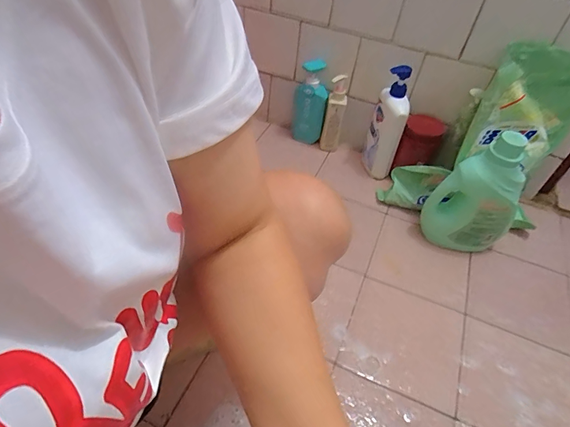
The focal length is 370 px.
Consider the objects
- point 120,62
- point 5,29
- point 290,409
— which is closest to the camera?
point 5,29

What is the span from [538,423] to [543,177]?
528 millimetres

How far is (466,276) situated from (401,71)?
432 mm

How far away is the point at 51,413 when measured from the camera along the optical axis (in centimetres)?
15.2

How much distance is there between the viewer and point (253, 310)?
0.269 meters

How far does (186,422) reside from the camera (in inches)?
20.69

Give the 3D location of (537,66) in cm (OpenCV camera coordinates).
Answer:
(48.0, -27.9, 69.9)

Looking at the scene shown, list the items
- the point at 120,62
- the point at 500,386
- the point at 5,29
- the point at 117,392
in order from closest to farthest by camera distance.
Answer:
1. the point at 5,29
2. the point at 120,62
3. the point at 117,392
4. the point at 500,386

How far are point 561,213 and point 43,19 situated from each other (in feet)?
3.394

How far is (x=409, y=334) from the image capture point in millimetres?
641

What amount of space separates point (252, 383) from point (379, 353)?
0.414 metres

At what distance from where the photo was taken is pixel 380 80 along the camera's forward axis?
84.1cm

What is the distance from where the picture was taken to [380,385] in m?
0.578

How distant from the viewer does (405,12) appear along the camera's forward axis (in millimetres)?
730

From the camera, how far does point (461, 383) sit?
23.25 inches

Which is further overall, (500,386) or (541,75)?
(541,75)

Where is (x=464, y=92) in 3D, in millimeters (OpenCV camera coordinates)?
(364, -246, 747)

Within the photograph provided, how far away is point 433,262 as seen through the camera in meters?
0.759

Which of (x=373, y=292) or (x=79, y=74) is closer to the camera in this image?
(x=79, y=74)

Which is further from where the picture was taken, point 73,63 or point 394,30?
point 394,30

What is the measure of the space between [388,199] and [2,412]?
80.5cm

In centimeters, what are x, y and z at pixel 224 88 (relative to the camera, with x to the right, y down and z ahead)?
(-3.6, -7.4, 21.8)

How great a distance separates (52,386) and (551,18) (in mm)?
843
